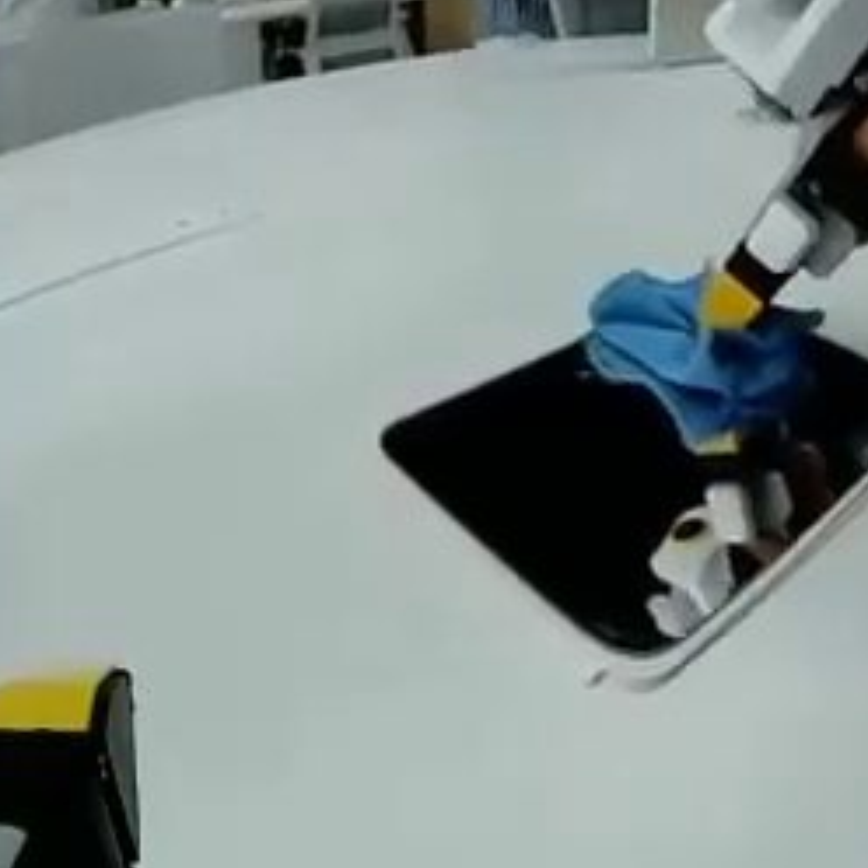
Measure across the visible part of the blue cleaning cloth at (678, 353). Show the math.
Physical span ≈ 11.2 cm
Opposite edges: (593, 324), (804, 397)
Span in the image = √((804 - 593)² + (397 - 324)²) = 223 px
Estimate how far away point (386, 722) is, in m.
0.21
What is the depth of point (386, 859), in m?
0.18
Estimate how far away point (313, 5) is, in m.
2.67
